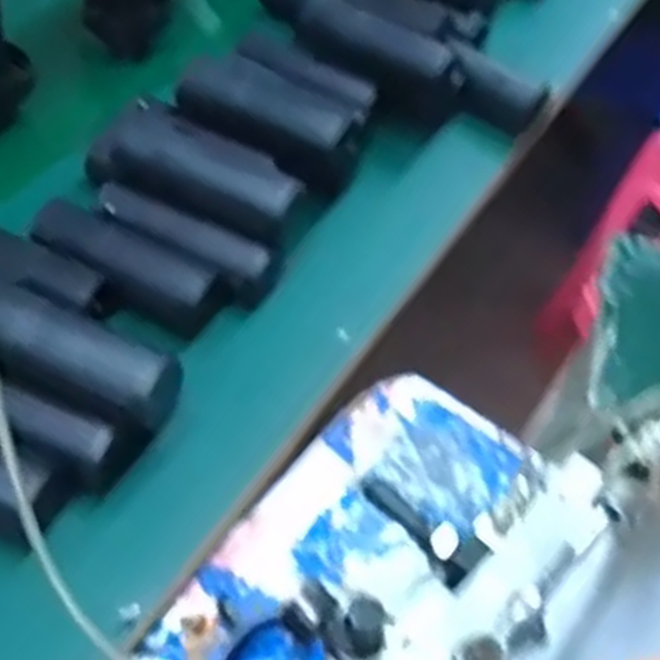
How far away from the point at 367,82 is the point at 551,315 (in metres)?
0.870

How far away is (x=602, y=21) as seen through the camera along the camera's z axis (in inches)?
50.18

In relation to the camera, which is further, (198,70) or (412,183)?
(412,183)

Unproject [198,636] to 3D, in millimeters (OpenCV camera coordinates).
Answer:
(-86, 196, 658)

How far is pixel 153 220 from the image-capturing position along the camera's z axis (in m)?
0.865

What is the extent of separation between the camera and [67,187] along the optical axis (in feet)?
3.018

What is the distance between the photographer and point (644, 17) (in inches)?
71.50

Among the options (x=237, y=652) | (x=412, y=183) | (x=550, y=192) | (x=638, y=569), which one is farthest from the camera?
(x=550, y=192)

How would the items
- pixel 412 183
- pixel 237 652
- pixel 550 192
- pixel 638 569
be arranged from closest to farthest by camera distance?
1. pixel 638 569
2. pixel 237 652
3. pixel 412 183
4. pixel 550 192

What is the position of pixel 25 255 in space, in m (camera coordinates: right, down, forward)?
(-0.243, -0.059, 0.780)

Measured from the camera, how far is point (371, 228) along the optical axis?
932mm

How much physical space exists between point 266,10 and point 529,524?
0.808 meters

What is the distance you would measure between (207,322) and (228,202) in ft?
0.374

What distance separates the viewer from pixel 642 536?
1.840 feet

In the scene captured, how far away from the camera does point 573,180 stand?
1.984 m

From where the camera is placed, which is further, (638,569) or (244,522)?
(244,522)

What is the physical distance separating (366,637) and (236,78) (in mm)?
545

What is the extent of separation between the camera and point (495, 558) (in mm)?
529

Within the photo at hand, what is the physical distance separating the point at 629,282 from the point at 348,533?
52.9 centimetres

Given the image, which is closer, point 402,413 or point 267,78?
point 402,413

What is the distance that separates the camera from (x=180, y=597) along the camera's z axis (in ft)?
2.204

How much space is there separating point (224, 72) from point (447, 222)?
25.2 cm

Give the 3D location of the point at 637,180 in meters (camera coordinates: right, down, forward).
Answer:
(0.479, -0.238, 1.631)
